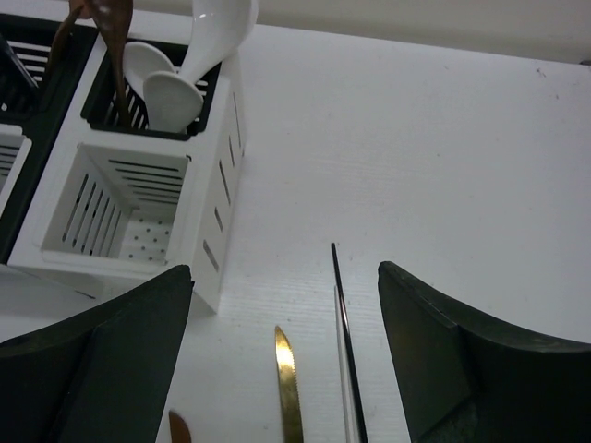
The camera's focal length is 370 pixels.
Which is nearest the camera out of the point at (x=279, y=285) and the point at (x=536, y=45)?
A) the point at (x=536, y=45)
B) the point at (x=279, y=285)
B) the point at (x=279, y=285)
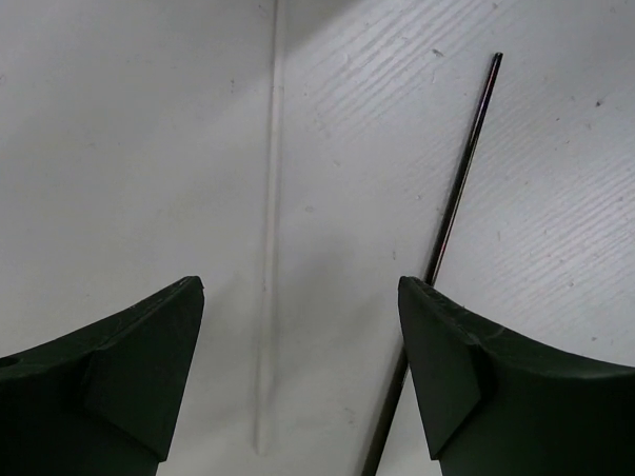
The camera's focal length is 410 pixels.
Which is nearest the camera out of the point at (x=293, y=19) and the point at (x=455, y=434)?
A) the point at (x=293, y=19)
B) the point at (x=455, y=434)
B) the point at (x=455, y=434)
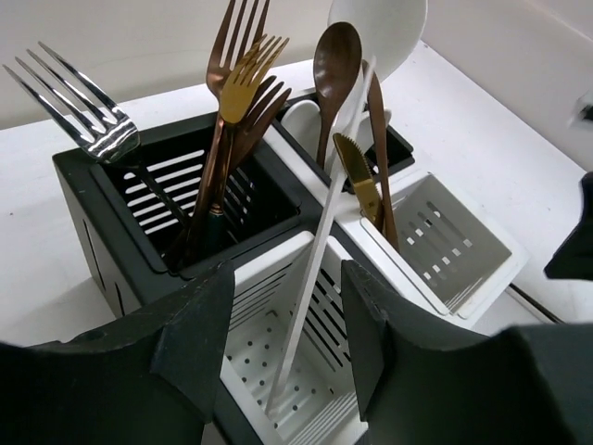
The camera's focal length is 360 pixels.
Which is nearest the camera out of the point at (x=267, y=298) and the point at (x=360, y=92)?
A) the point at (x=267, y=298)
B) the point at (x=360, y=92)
B) the point at (x=360, y=92)
